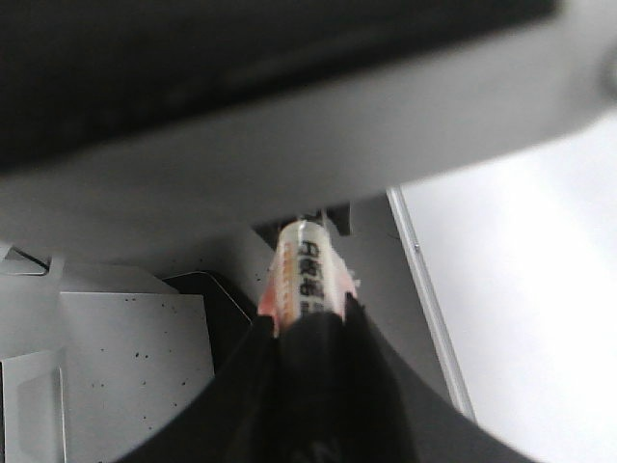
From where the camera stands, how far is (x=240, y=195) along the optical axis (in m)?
0.125

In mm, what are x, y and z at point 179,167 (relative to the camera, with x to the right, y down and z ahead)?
(-29, -12, 108)

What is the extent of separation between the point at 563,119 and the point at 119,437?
600 millimetres

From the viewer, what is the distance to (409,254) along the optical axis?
42.9 centimetres

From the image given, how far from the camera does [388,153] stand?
114 millimetres

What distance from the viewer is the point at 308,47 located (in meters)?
0.094

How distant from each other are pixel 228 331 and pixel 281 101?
2.937ft

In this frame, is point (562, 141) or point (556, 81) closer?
point (556, 81)

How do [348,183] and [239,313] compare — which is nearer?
[348,183]

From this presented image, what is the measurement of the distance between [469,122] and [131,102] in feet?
0.240

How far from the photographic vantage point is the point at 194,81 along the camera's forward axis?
0.096 meters

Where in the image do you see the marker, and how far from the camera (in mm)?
(307,275), 125 mm

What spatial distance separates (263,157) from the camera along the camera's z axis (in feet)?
0.362

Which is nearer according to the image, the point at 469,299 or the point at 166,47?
the point at 166,47

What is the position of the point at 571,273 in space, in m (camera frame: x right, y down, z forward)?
(0.172, 0.034, 0.310)

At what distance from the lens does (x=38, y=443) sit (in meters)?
0.447

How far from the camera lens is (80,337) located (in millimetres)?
555

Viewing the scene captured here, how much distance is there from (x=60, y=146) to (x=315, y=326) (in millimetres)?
66
